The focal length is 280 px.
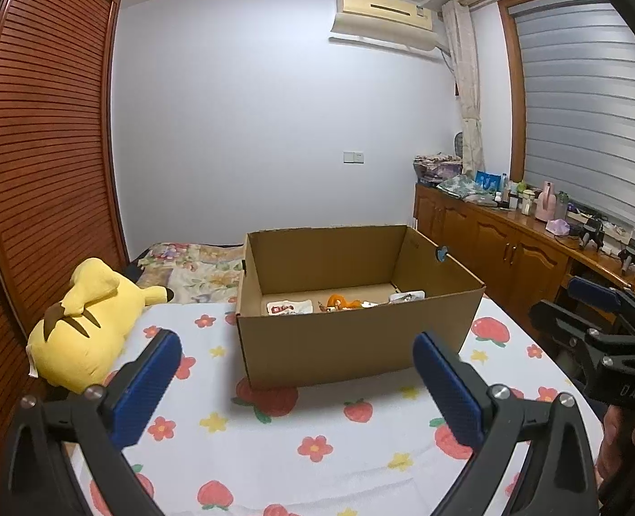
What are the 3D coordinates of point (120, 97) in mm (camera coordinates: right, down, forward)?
(-1522, -1267, 1490)

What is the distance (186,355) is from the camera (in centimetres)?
35.8

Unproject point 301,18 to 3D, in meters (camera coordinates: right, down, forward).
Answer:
(-0.085, -1.858, 1.553)

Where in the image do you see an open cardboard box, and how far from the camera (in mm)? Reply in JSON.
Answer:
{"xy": [345, 346], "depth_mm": 301}

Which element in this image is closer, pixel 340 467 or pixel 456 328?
pixel 340 467

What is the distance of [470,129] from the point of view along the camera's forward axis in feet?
5.78

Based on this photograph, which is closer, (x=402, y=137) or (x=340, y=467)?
(x=340, y=467)

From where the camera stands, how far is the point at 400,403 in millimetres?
299

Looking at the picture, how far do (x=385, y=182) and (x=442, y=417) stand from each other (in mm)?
2190

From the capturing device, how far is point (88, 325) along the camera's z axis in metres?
0.46

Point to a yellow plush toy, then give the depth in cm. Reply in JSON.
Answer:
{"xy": [88, 327], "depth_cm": 45.4}

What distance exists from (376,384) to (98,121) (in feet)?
4.32

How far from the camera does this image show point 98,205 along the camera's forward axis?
0.86 metres

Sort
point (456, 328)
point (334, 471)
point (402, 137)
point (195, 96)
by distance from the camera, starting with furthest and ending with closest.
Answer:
point (402, 137) → point (195, 96) → point (456, 328) → point (334, 471)

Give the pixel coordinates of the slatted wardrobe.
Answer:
(29, 178)

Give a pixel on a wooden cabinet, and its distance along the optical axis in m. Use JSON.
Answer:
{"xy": [503, 246], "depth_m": 1.355}

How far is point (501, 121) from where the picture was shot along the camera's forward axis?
1.57 metres

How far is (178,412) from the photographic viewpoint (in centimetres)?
26.6

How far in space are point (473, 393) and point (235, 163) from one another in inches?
83.93

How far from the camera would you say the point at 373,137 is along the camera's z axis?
206.9cm

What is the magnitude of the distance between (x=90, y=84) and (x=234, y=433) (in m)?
1.27
